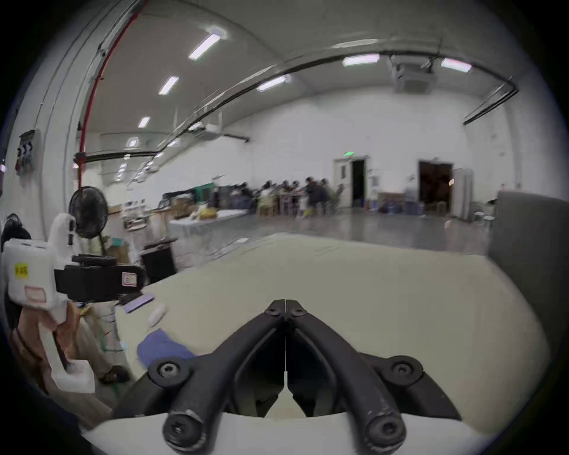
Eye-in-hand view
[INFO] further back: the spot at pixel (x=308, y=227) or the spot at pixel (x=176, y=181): The spot at pixel (x=176, y=181).
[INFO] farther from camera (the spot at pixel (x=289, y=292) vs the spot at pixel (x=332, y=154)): The spot at pixel (x=332, y=154).
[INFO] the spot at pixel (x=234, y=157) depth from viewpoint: 916 cm.
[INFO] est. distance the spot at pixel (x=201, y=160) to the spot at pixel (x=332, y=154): 832 cm.
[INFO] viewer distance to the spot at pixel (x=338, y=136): 616 cm.
